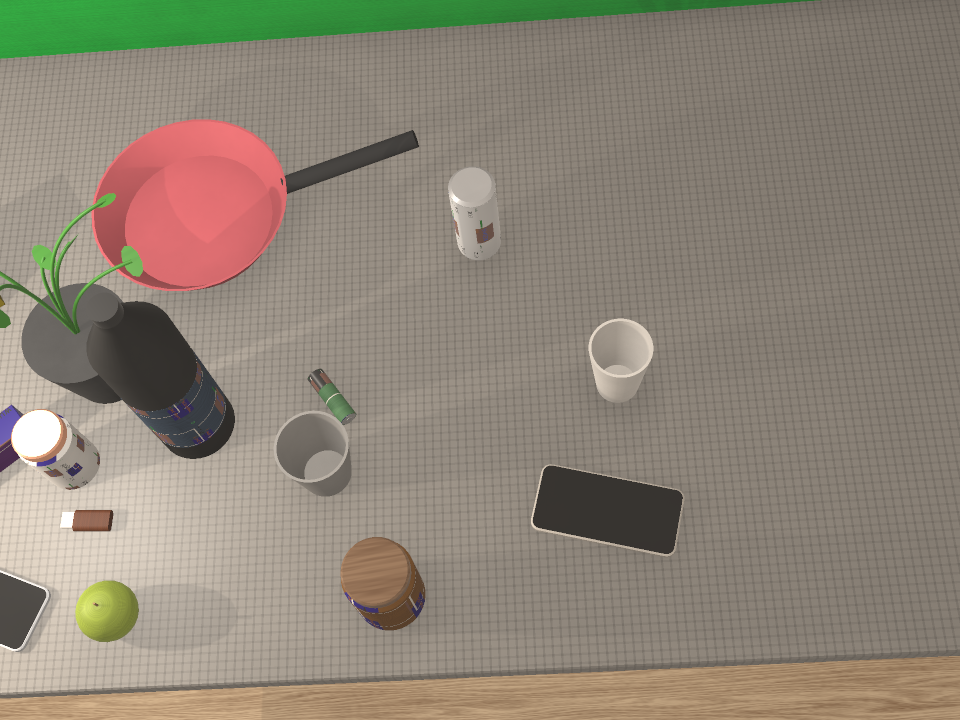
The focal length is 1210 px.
[INFO] the pan seen at (205,200) depth estimate: 1.51 m.
[INFO] distance between the phone seen at (608,510) and the pan seen at (205,200): 0.64 m.
[INFO] the battery seen at (331,396) camera depth: 1.38 m.
[INFO] additional distance the surface at (918,264) beyond the bottle seen at (158,375): 0.24 m.
[INFO] the phone seen at (608,510) depth value: 1.32 m.
[INFO] further back: the surface at (74,377) or the surface at (0,706): The surface at (0,706).
[INFO] the surface at (265,192) depth from viewpoint: 1.51 m.
[INFO] viewer distance to the surface at (575,510): 1.32 m.
